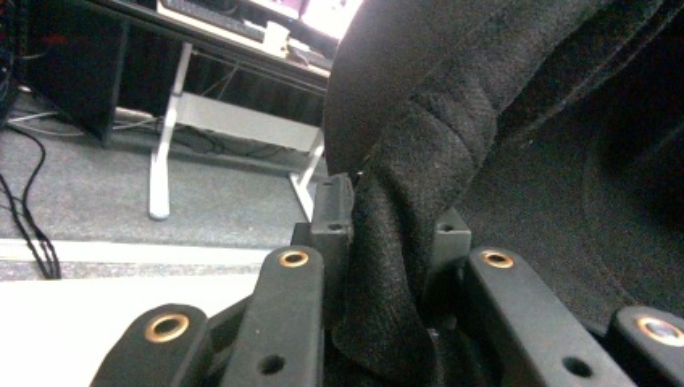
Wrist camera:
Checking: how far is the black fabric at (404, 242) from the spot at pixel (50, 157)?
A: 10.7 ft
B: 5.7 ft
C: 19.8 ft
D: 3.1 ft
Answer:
B
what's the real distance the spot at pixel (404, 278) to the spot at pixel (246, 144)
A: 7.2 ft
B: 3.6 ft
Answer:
A
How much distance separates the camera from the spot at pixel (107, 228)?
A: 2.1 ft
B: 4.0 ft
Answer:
B
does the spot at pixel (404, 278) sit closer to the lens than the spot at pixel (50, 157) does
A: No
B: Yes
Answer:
B
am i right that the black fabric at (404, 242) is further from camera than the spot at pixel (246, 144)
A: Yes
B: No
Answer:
B
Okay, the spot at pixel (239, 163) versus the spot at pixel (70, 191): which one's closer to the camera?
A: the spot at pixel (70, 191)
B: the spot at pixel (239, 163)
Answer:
A
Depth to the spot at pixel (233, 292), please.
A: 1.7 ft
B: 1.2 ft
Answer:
A
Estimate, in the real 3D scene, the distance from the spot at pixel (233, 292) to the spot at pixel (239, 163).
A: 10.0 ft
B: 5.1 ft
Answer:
B
